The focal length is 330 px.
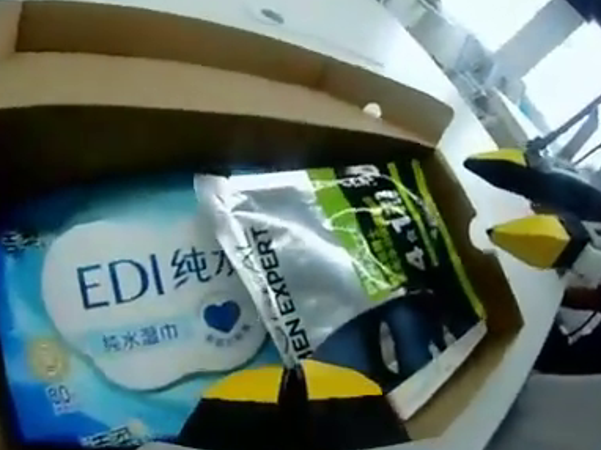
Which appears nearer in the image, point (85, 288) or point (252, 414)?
point (252, 414)

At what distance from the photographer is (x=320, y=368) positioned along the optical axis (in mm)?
100

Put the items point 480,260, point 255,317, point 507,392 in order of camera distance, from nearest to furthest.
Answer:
point 255,317, point 480,260, point 507,392

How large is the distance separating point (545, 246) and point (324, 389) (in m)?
0.147

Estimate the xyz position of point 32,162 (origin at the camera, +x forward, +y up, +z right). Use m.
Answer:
(0.096, 0.023, -0.104)

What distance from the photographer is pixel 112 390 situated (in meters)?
0.105

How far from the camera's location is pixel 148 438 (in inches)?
4.14

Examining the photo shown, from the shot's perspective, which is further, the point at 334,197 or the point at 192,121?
the point at 334,197

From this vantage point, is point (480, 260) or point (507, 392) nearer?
point (480, 260)

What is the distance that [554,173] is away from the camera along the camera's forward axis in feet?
0.629

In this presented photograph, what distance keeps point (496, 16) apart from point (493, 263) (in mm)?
5455

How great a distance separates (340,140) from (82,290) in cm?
14.9

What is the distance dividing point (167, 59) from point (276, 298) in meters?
0.208

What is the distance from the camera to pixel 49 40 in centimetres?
15.7

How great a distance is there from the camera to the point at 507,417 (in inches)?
11.80

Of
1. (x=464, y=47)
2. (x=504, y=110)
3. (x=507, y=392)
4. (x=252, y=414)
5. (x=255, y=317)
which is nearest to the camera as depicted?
(x=252, y=414)

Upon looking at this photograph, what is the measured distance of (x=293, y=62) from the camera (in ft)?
0.971

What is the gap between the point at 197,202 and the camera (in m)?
0.144

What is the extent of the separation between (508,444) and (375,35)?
31.77 inches

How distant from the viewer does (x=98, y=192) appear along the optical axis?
124 mm

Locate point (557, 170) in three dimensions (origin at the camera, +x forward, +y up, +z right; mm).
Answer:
(193, 39, 195)

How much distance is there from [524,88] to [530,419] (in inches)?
170.38

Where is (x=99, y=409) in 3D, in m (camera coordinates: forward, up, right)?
(0.098, -0.073, -0.078)
